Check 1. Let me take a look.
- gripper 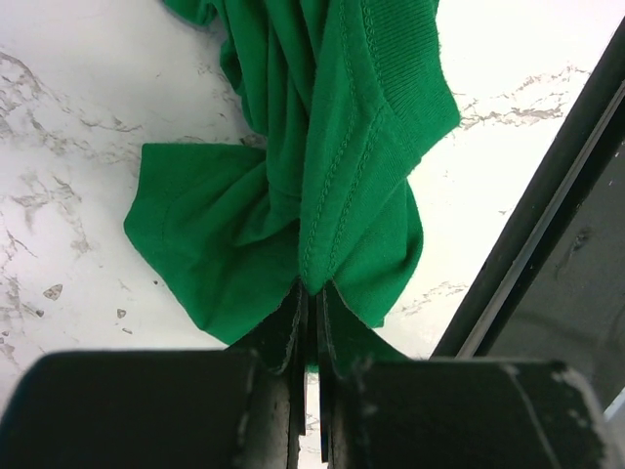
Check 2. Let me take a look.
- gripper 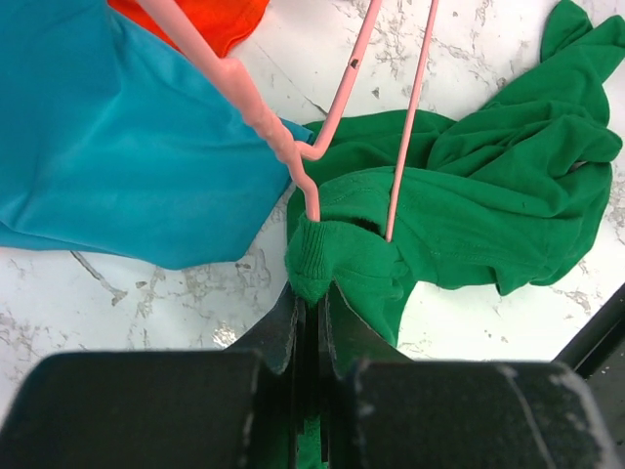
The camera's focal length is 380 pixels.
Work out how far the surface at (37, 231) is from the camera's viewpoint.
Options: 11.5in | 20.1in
11.5in
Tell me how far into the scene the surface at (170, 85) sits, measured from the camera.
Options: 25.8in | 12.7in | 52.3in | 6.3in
12.7in
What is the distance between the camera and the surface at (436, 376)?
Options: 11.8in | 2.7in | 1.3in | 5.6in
1.3in
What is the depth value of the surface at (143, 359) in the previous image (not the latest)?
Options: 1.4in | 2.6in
1.4in
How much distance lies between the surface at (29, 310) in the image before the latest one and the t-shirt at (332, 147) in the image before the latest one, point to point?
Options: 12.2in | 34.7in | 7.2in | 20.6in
7.2in
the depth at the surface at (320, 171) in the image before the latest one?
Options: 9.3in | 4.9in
4.9in
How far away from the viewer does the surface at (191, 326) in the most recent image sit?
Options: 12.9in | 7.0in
12.9in
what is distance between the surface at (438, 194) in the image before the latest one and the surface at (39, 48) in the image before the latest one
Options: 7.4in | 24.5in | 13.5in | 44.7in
7.4in
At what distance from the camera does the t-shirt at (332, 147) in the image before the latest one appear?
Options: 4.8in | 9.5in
4.8in
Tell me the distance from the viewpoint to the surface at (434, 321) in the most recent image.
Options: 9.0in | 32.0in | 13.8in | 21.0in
13.8in
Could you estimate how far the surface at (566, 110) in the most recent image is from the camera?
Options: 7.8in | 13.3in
13.3in
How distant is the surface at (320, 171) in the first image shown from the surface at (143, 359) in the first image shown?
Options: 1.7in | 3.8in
3.8in
